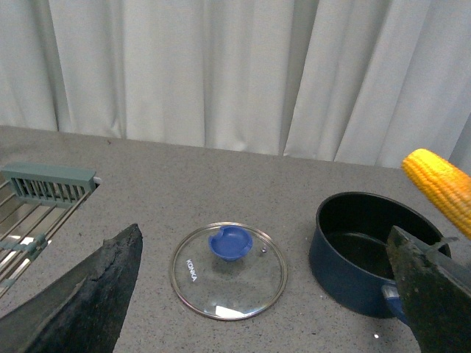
Describe the move, relative to the hand, that would put the fingertips at the lid at x=229, y=270. Answer in a sentence. -> Move 0.7 inches left, 10.2 inches down and 8.9 inches forward.
What forward advance puts the fingertips level with the pot at x=368, y=254? Tell me briefly. -> Around 10.4 inches forward.
Hand frame: the pot at x=368, y=254's up/down offset from the tool axis? Tell me briefly. -> 10.4 inches down in the tool frame.
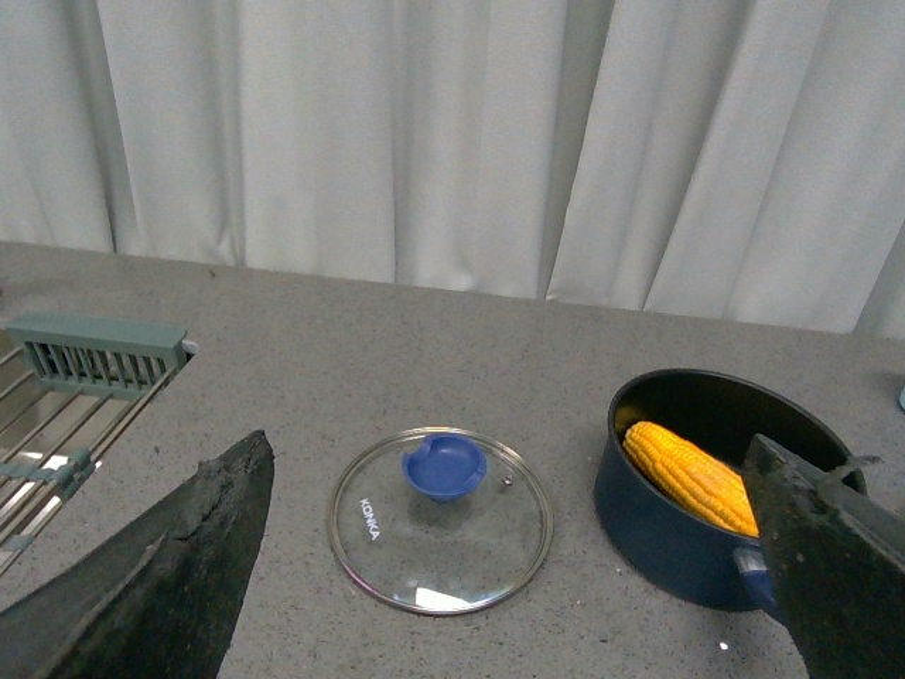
Describe the move, relative to the hand, that would put the fingertips at the pot at x=678, y=529. Answer in a sentence. -> Move 5.2 inches right, 8.1 inches down and 6.6 inches forward.
What forward advance puts the fingertips level with the lid at x=440, y=518? Tell me briefly. -> Around 8.9 inches forward.
Hand frame: the lid at x=440, y=518's up/down offset from the tool axis? Tell me briefly. -> 10.1 inches down in the tool frame.
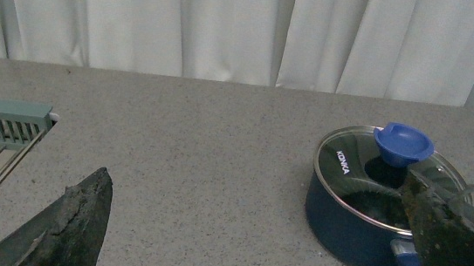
Describe the move, relative to the hand, that would put the fingertips at the pot at x=353, y=229. Answer in a sentence. -> Move 4.9 inches right, 8.2 inches down and 6.6 inches forward.
